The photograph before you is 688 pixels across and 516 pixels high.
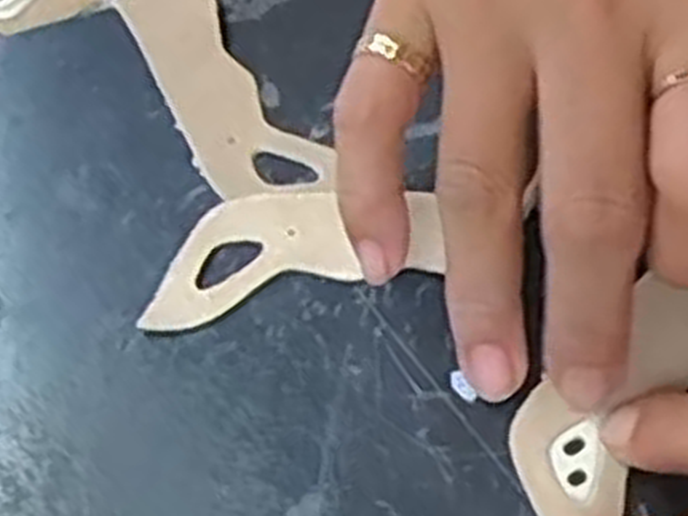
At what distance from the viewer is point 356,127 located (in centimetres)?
22.6

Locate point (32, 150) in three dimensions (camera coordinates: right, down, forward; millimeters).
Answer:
(-81, -28, 292)

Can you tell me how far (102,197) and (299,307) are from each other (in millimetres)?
60

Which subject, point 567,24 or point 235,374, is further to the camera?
point 235,374

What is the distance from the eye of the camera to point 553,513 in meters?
0.23

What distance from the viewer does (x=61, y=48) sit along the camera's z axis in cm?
31.1

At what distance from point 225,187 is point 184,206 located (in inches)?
0.45

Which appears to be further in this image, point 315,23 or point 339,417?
point 315,23

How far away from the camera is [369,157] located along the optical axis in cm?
22.8

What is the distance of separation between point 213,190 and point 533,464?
106 millimetres

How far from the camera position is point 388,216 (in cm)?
23.5

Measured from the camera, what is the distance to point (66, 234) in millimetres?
279

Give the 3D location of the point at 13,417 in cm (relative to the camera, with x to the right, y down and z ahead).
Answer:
(-7.6, 3.7, 25.5)

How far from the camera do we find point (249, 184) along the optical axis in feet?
0.92

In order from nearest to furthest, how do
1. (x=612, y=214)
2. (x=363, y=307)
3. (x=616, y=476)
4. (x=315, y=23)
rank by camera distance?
(x=612, y=214) < (x=616, y=476) < (x=363, y=307) < (x=315, y=23)

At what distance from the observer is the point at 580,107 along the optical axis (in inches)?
8.23

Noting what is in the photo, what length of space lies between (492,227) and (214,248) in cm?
7.6

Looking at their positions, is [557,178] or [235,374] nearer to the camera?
[557,178]

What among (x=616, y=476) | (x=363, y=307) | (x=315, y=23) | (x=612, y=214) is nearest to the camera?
(x=612, y=214)

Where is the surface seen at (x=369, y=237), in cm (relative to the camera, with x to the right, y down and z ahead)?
(0.5, -0.4, 23.7)

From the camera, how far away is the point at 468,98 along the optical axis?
0.22 metres

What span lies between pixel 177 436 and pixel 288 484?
1.10 inches

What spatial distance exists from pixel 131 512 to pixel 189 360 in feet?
0.12
